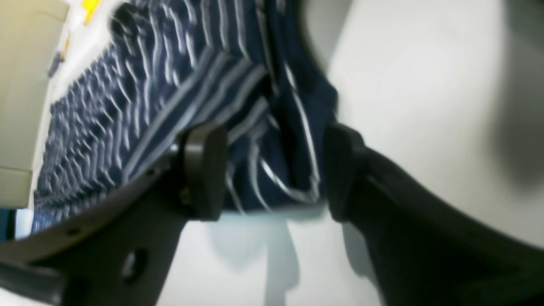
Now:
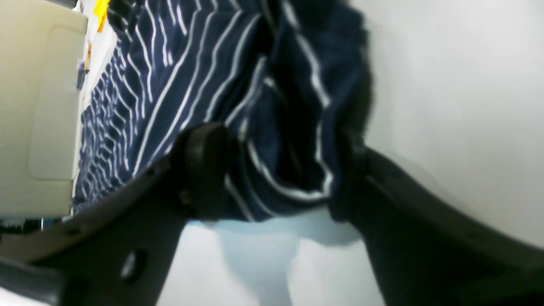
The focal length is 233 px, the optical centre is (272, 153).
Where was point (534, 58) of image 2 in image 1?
[422, 131]
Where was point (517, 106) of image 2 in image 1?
[412, 156]
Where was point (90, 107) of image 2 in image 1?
[64, 98]
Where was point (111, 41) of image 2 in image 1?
[99, 38]
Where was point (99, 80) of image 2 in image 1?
[81, 74]
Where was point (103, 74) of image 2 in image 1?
[87, 69]
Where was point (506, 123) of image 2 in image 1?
[405, 165]
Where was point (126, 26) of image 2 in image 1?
[124, 33]
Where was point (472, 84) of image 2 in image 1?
[391, 140]
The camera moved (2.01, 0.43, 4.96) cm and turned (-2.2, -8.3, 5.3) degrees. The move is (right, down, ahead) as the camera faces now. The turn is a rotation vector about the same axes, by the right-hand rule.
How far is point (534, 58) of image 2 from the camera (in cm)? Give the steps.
Same point in image 1: (422, 131)
Lens distortion: too large to triangulate
Estimated depth: about 7.7 cm
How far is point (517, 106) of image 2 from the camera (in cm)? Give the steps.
Same point in image 1: (412, 156)
Lens distortion: small
Corrected for the turn = (412, 156) rotated by (2.2, 8.3, -5.3) degrees = (462, 131)
Parallax in x = 462 - 517 = -55 px
Pixels from centre = 462 - 272 = 190 px
Depth = (focal length * move right - pixels from centre * move ahead) / parallax = (233 * 2.01 - 190 * 4.96) / (-55) = (468.33 - 942.4) / (-55) = -474.07 / (-55) = 8.6 cm
